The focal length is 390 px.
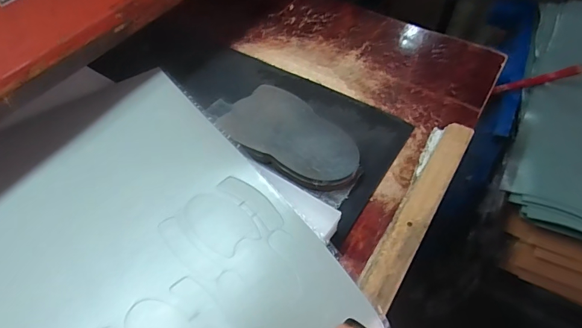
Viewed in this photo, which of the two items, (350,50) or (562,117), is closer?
(350,50)

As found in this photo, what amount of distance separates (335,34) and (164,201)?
454 mm

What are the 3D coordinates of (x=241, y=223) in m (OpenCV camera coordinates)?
(-0.052, 0.063, 0.407)

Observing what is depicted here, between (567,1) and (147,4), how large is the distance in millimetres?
1455

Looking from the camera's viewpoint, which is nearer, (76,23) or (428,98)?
(76,23)

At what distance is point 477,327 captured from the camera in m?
1.25

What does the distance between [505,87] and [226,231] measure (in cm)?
104.4

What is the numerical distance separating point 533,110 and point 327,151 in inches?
30.48

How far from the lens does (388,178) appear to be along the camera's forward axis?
0.51 meters

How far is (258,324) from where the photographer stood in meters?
0.35

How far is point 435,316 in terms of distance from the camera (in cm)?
137.2

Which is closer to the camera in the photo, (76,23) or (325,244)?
(325,244)

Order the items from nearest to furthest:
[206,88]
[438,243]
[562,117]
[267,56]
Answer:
1. [206,88]
2. [267,56]
3. [562,117]
4. [438,243]

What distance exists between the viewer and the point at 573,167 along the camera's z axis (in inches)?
33.80

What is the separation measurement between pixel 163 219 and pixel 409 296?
125.6 centimetres

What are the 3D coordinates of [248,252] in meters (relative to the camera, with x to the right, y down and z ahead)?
(-0.043, 0.089, 0.387)

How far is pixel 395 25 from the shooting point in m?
0.73

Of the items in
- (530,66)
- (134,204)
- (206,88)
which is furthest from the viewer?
(530,66)

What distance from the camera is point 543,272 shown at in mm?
824

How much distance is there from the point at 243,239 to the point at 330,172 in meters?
0.14

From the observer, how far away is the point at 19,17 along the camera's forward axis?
402mm

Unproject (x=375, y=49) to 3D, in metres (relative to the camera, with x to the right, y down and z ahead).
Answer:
(0.145, -0.198, 0.682)

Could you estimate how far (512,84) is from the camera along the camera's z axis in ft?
3.71
